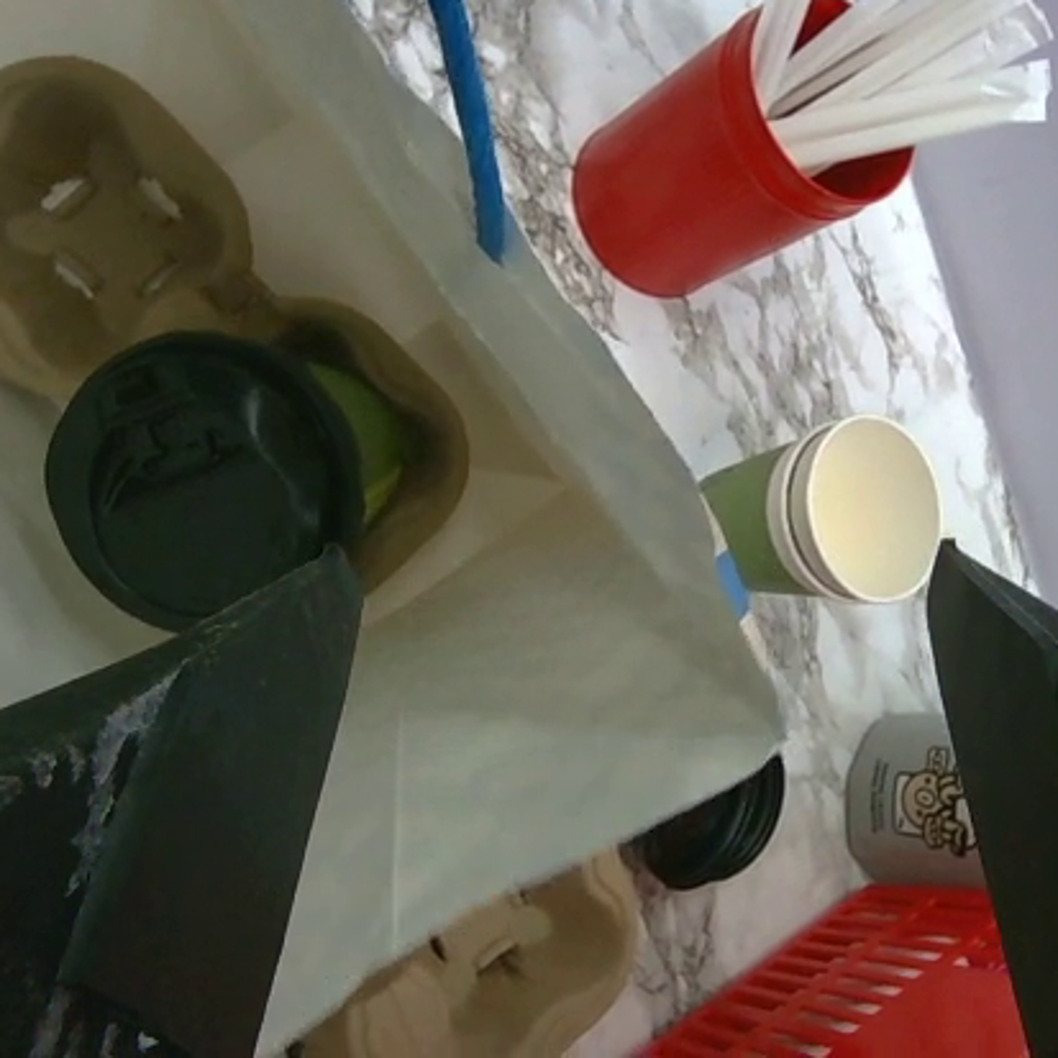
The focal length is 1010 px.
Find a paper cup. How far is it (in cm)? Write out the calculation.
Location: (864, 495)
Endpoints: (856, 419), (873, 603)
Span in the image = sqrt((873 - 856)**2 + (603 - 419)**2) = 185 px
True span ~ 8.5 cm
Depth = focal length * true span / span in the image = 1010 * 8.5 / 185 = 46.4 cm
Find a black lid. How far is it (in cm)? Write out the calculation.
Location: (203, 462)
Endpoints: (62, 538), (328, 400)
Span in the image = sqrt((328 - 62)**2 + (538 - 400)**2) = 300 px
True span ~ 8.2 cm
Depth = focal length * true span / span in the image = 1010 * 8.2 / 300 = 27.6 cm
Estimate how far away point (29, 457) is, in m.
0.351
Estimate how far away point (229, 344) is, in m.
0.289
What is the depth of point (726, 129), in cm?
44.3
